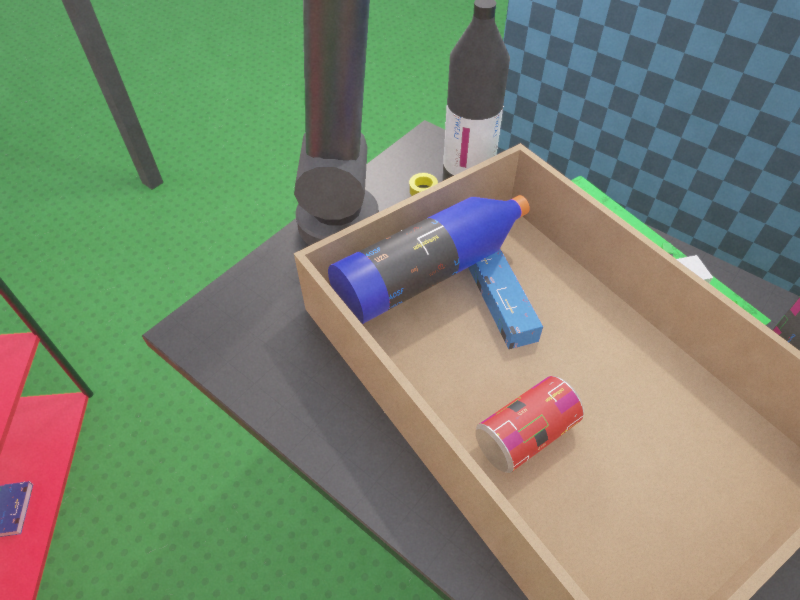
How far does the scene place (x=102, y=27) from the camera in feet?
9.523

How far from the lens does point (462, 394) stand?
79.7cm

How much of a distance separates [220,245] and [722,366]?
159.7cm

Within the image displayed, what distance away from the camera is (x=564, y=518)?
2.280ft

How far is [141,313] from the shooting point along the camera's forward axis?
1.822 metres

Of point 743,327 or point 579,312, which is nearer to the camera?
point 743,327

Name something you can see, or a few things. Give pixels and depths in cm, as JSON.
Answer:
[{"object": "box", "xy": [506, 301], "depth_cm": 84.6}]

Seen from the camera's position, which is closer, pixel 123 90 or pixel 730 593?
pixel 730 593

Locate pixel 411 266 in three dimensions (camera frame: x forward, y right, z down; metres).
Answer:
(0.783, 0.015, -0.043)

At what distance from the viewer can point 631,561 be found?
66.5cm

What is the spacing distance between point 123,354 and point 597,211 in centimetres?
141.2

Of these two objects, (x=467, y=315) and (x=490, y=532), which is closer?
(x=490, y=532)

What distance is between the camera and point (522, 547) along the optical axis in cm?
58.6

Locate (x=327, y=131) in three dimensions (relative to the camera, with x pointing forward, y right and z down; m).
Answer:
(0.813, -0.097, -0.226)

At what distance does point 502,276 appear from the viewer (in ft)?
2.870

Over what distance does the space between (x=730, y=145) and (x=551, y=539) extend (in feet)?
2.738

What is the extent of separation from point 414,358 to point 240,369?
0.783ft

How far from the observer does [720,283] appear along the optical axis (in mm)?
915
